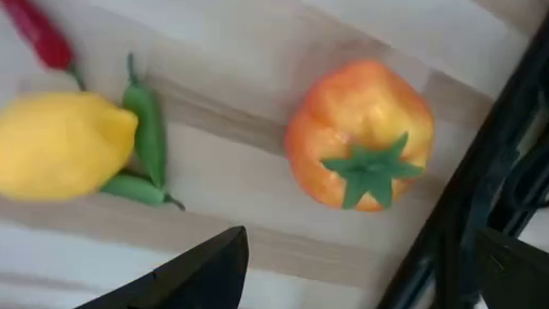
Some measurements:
> Hey, is the pepper within 1.2in of your fingertips right now? Write 1 for yes and 0 for no.
0
